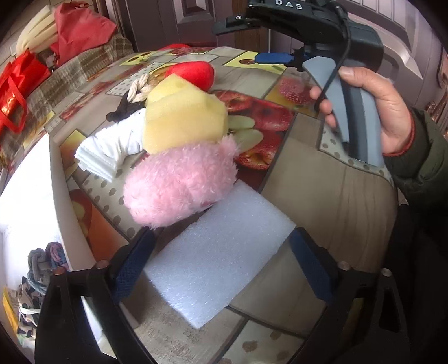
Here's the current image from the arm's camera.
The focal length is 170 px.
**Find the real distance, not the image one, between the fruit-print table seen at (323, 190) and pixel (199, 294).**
12.2 cm

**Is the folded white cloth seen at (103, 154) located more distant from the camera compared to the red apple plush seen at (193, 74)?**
no

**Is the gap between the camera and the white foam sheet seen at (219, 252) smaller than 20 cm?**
yes

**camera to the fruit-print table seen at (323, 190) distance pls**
13.0 cm

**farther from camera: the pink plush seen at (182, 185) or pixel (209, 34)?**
pixel (209, 34)

